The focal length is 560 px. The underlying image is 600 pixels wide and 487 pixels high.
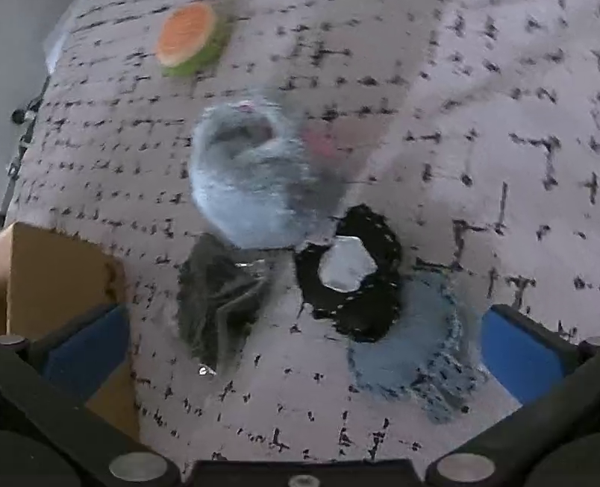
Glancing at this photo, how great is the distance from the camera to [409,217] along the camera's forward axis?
0.879 feet

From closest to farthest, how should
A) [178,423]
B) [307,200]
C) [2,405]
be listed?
[2,405] → [307,200] → [178,423]

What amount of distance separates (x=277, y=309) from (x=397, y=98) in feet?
0.445

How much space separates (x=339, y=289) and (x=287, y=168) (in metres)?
0.062

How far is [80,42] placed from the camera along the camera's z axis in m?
0.526

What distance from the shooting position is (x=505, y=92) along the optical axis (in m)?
0.252

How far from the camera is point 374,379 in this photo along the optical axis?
24.5 centimetres

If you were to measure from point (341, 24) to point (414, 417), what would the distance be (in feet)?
0.787

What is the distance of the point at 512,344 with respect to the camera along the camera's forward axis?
109 millimetres

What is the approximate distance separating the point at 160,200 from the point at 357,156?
0.555 feet

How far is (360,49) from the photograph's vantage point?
32.4cm

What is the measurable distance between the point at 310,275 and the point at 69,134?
1.127ft

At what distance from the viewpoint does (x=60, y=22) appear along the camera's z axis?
1334mm

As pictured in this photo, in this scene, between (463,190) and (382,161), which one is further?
(382,161)

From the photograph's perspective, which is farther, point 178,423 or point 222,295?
point 178,423

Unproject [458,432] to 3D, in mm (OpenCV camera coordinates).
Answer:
(71, 87, 236)

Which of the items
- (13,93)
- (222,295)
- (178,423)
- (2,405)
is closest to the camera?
(2,405)

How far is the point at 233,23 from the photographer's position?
40.4cm

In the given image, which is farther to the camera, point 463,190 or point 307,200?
point 307,200

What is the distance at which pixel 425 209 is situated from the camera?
26.4 centimetres

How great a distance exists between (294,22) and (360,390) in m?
0.245

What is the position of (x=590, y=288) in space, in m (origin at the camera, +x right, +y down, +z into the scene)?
(0.122, 0.022, 0.214)

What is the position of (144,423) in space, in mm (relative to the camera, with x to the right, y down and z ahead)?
(-106, 126, 361)
